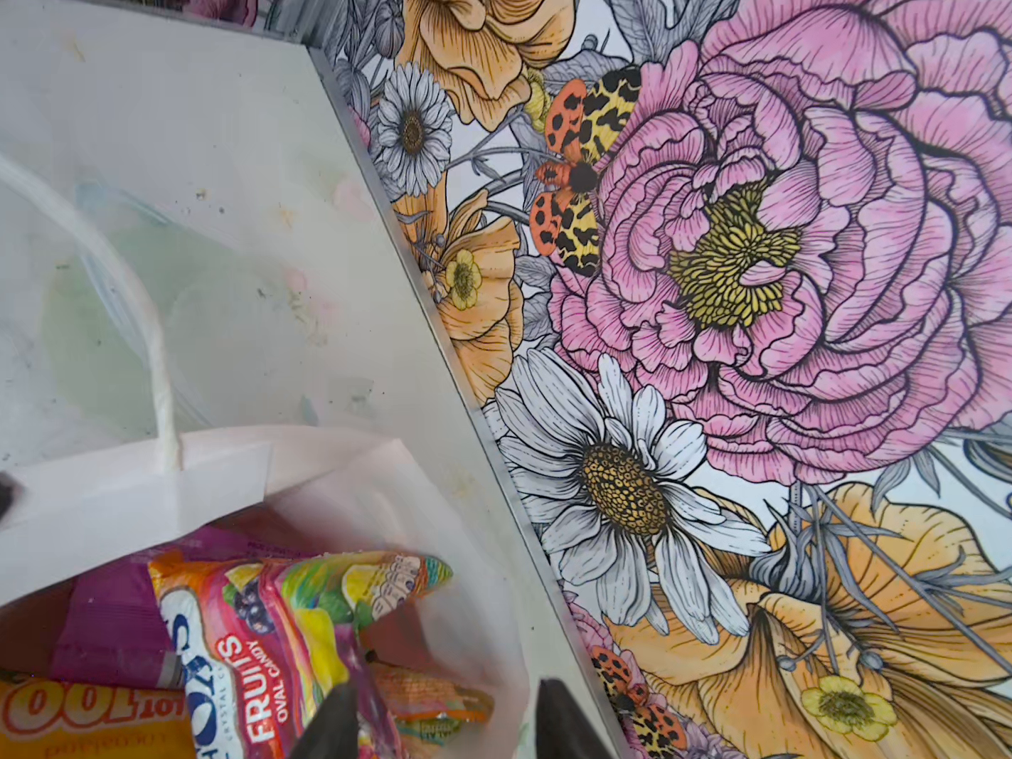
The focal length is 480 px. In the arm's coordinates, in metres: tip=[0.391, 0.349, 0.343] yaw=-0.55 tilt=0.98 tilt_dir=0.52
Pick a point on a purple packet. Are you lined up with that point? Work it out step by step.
Purple packet: at (111, 632)
Where the gripper would land if lowered vertically: (253, 667)
Error right in the image ~ -0.047 m
Error up in the image ~ 0.012 m
Image right, in the arm's axes = (cos(yaw), sin(yaw)) = (cos(-0.55), sin(-0.55)) = (0.853, -0.523)
Image up, in the arm's axes = (-sin(yaw), cos(yaw)) = (0.523, 0.853)
Move = error right * image right + error up * image up = -0.047 * (0.853, -0.523) + 0.012 * (0.523, 0.853) = (-0.034, 0.035) m
New position = tip + move = (0.391, 0.349) + (-0.034, 0.035) = (0.357, 0.384) m
Distance to move = sqrt((-0.034)**2 + 0.035**2) = 0.049 m
Lined up (within 0.02 m)? 0.049 >= 0.02, so no
